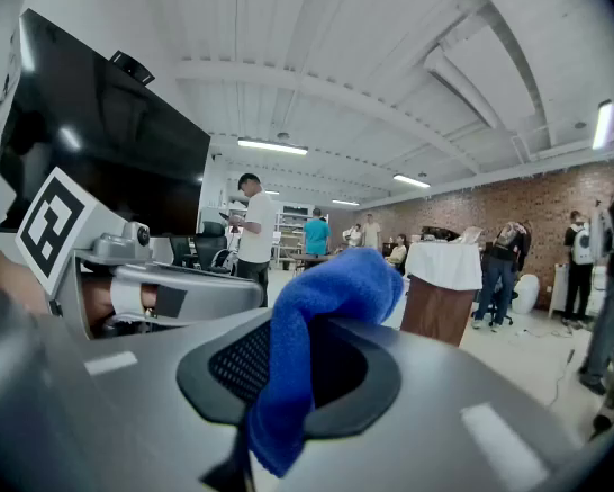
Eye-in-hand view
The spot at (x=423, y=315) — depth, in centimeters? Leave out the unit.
91.9
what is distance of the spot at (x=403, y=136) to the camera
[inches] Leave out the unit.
97.5
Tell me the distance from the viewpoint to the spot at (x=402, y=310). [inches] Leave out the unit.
101.5
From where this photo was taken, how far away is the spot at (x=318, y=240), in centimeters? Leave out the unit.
292.7
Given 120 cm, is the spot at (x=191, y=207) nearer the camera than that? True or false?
True.
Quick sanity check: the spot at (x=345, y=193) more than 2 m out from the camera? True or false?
True.
